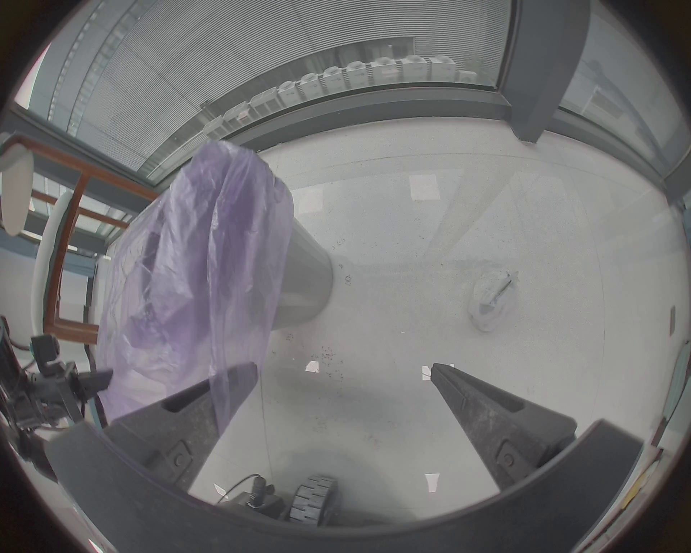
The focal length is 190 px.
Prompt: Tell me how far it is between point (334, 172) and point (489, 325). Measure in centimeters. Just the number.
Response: 43.8

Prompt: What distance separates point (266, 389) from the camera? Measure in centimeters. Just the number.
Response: 34.7

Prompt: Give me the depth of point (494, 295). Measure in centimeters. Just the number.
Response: 27.1

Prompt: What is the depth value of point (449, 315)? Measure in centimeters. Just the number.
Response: 28.8

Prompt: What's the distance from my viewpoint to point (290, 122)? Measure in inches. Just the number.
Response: 15.9

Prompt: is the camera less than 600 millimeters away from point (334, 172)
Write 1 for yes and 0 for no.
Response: 1

